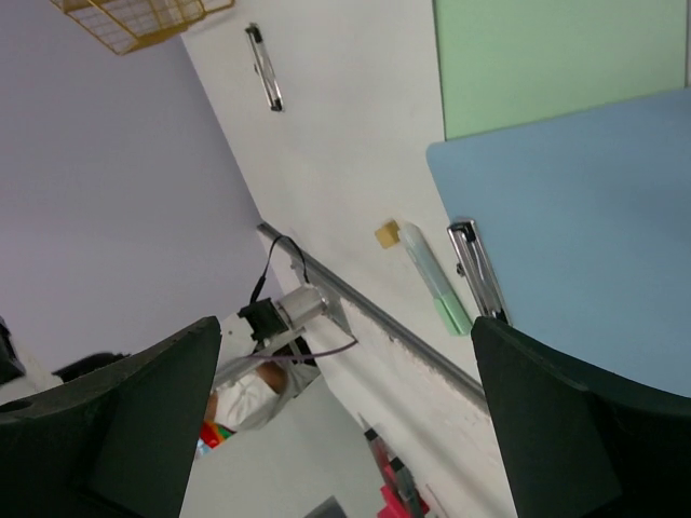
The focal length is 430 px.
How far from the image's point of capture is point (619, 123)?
191 mm

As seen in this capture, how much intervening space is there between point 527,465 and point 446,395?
17.71 inches

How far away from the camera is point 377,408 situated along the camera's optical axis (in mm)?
938

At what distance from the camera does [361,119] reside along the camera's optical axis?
1.238 ft

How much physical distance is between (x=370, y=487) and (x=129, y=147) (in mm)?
2299

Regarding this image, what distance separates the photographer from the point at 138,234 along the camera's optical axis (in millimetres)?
876

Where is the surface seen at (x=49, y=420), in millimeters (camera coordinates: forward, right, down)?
(65, -47, 25)

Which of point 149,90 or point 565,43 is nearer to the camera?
point 565,43

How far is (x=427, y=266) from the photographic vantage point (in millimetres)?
395

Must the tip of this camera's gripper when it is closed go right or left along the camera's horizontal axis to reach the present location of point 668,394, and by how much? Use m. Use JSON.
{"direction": "right", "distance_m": 0.061}

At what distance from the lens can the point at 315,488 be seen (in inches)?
95.95

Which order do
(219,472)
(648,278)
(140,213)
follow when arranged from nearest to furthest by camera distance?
(648,278) → (140,213) → (219,472)

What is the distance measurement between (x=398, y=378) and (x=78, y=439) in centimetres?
63.2

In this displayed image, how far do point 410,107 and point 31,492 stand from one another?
30.2cm

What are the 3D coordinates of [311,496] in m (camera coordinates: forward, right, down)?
(2.413, -0.225, 1.346)

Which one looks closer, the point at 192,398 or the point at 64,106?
the point at 192,398

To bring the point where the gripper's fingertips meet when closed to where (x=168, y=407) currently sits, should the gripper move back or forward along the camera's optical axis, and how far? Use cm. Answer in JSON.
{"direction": "back", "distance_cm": 4.2}

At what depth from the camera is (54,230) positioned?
2.603 ft

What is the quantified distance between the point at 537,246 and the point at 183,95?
2.555 feet

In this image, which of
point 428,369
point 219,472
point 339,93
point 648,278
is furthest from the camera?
point 219,472

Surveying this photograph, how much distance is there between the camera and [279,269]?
3.360 ft

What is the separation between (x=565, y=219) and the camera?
24.4 centimetres

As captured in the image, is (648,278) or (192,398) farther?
(648,278)

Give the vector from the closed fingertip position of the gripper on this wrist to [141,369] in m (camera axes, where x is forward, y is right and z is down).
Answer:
(-0.053, -0.045, 0.001)

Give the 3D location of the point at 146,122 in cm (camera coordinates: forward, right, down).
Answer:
(81.0, -39.3, -26.8)

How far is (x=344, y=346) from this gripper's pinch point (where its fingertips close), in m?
0.689

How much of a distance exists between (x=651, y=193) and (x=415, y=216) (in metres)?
0.208
